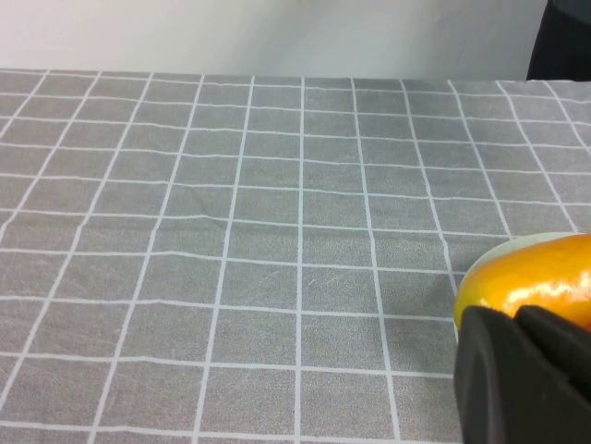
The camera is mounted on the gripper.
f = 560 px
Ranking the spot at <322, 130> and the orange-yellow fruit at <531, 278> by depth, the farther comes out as the spot at <322, 130>.
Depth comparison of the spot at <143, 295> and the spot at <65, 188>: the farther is the spot at <65, 188>.
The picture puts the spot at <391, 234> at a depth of 36.5 cm.
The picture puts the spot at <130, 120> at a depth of 47.1 cm.
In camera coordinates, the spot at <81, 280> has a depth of 33.5 cm.
